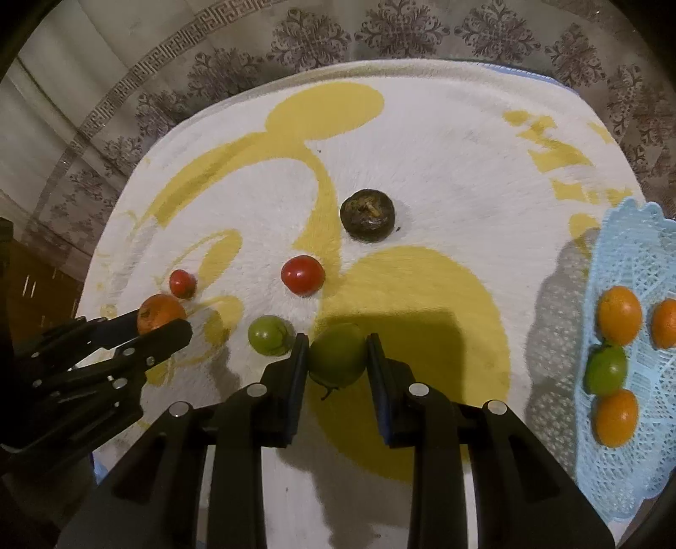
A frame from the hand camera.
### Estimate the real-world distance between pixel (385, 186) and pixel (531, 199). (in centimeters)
approx. 12cm

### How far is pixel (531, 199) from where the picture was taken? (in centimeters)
approx. 15cm

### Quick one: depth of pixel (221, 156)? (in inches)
approx. 11in

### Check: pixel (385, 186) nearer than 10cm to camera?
no

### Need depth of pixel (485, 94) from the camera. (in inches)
approx. 8in

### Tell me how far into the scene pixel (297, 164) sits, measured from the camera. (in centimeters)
approx. 23cm

